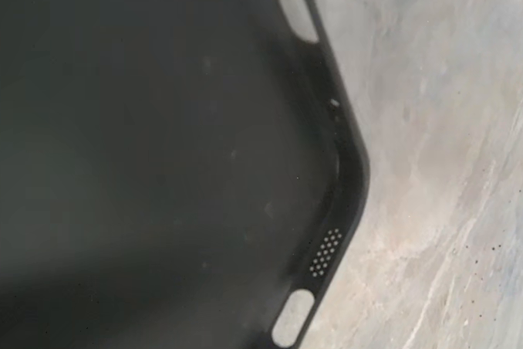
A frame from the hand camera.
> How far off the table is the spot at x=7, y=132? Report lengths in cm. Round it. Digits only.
0
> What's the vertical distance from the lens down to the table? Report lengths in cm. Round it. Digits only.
6
